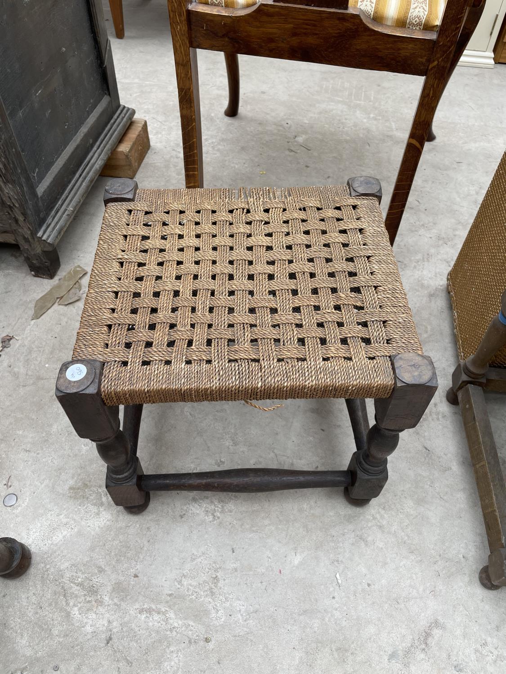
How wide does the wooden stool measure, in centimetres? A rough figure will do. Answer in JSON.
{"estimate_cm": 41}

So how far away from us is the crumpled paper on floor near <60, 292> in this picture, in centimetres? A rough figure will do. Answer in JSON.
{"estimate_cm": 139}

What's the turned wooden stool leg near <392, 423>'s width, in centimetres? A rough figure will do. Answer in JSON.
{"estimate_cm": 5}

Work out how far the crumpled paper on floor near <60, 292> is from the wooden stool near <245, 325>. Report lengths in centimetres. A rough figure will do. Answer in JSON.
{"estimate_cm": 55}

